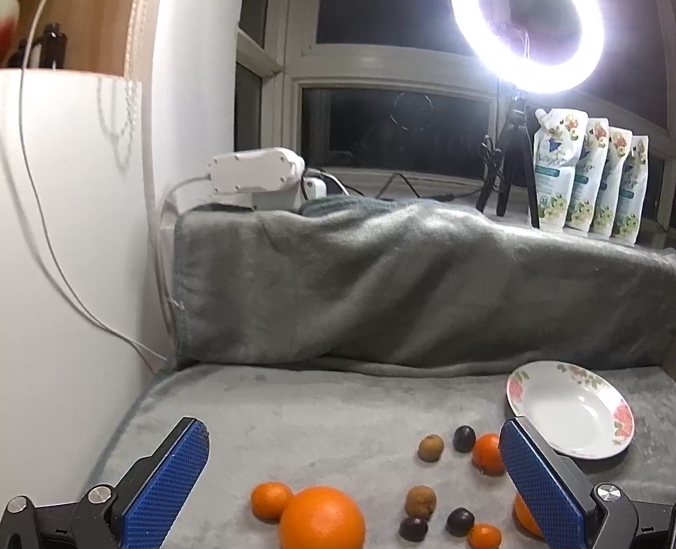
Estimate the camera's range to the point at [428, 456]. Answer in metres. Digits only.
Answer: 0.293
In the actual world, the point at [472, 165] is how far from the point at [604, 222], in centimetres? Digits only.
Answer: 64.2
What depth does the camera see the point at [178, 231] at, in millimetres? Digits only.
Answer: 402
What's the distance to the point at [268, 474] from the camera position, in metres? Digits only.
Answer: 0.280
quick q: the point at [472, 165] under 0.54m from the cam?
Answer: No.
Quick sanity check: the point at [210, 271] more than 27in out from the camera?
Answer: No.
